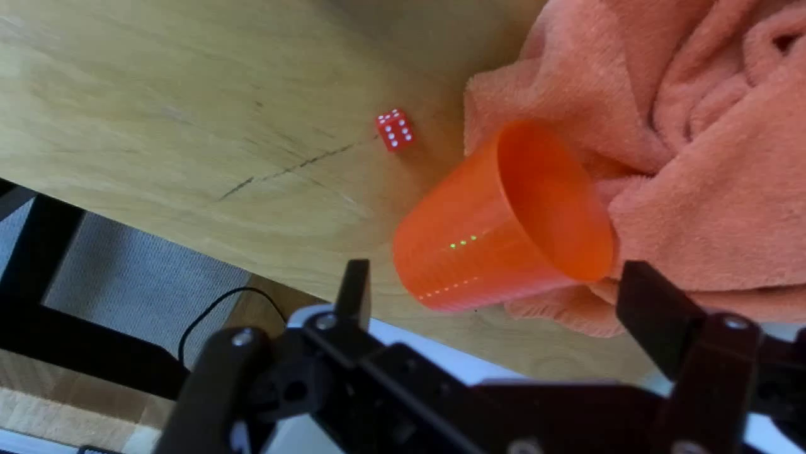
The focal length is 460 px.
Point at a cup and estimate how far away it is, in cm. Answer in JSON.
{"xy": [459, 234], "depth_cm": 19.1}
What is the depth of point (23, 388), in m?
0.32
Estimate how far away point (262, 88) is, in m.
0.22
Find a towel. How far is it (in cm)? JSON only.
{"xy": [711, 208], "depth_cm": 19.3}
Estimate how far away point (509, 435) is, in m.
0.07
